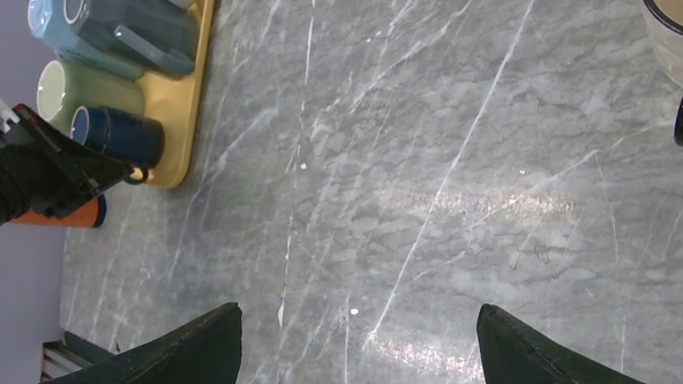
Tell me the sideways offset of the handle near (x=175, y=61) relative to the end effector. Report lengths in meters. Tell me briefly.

0.208 m left to line up with the handle near (x=175, y=61).

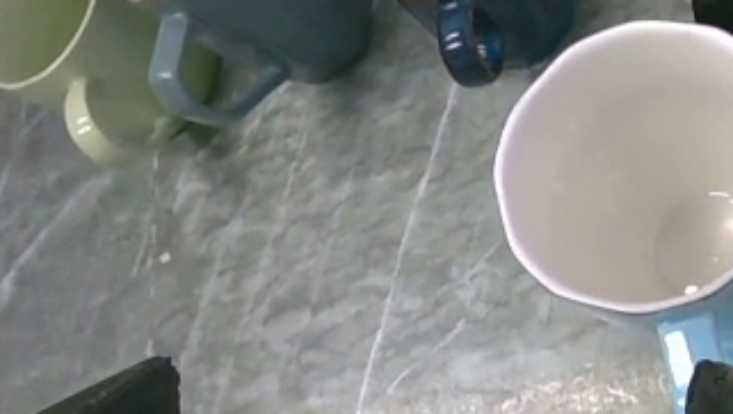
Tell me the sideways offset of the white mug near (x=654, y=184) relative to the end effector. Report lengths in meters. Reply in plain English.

0.072 m right to line up with the white mug near (x=654, y=184).

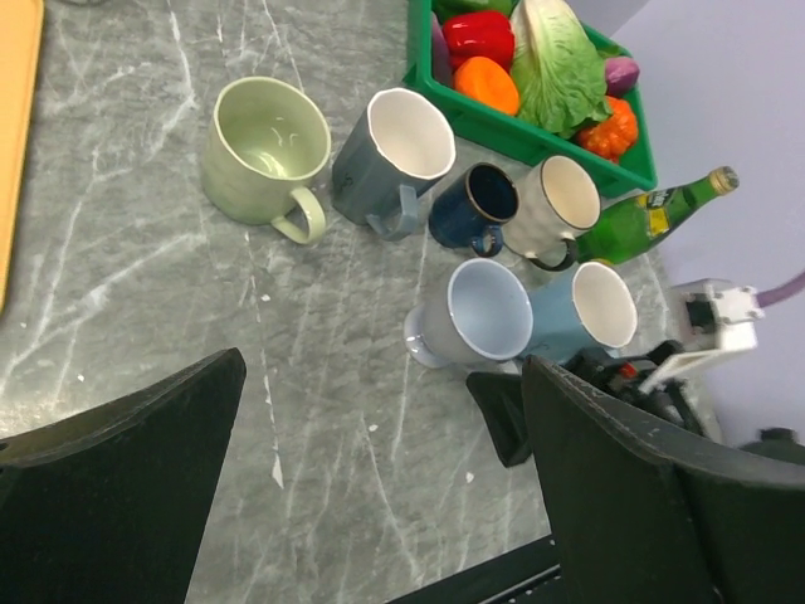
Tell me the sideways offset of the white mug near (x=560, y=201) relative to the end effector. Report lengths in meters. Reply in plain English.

0.167 m right to line up with the white mug near (x=560, y=201).

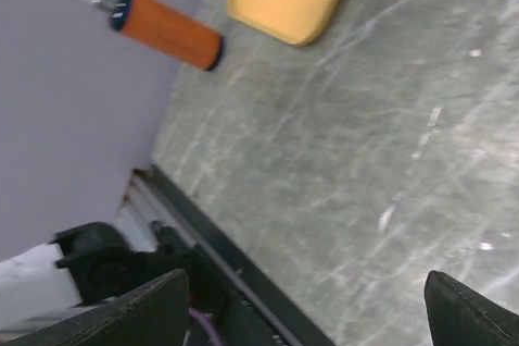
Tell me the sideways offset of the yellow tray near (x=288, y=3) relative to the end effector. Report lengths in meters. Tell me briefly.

0.037 m left to line up with the yellow tray.

